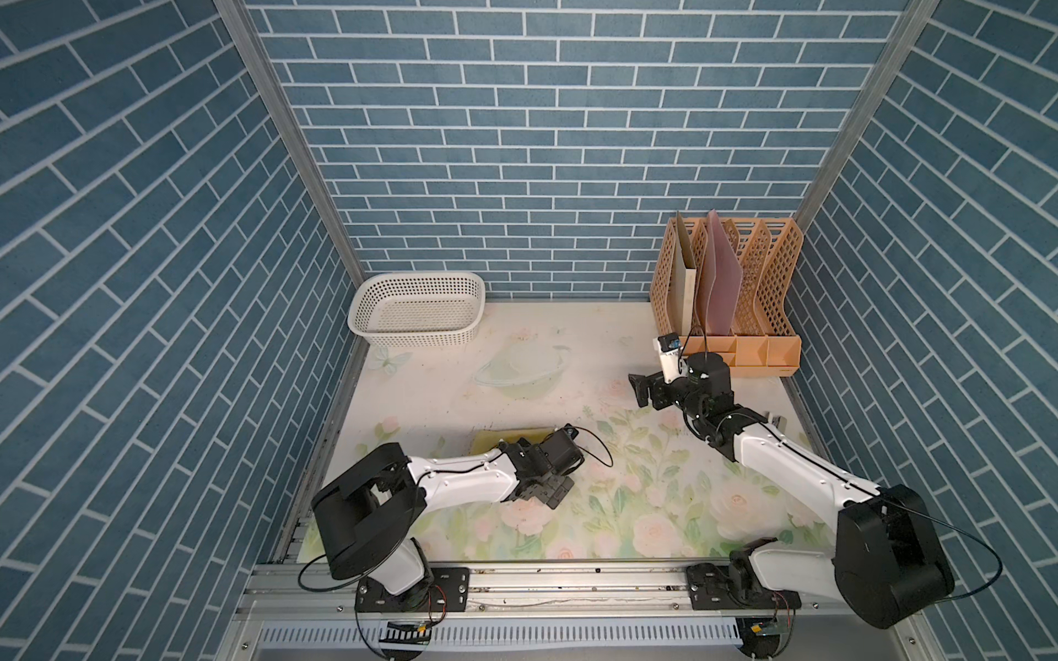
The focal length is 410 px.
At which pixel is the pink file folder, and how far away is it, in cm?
(720, 272), 93.7 cm
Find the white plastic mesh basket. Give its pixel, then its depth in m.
(393, 310), 1.205 m
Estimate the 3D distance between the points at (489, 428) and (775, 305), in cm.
84.7
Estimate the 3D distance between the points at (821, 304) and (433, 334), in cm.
97.0
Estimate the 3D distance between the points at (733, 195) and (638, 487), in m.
0.738
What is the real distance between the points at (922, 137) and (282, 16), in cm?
116.4
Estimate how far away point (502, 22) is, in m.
0.733
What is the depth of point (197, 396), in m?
0.644
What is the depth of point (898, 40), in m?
0.741
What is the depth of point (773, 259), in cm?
113.7
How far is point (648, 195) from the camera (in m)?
1.004
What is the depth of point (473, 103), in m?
0.837
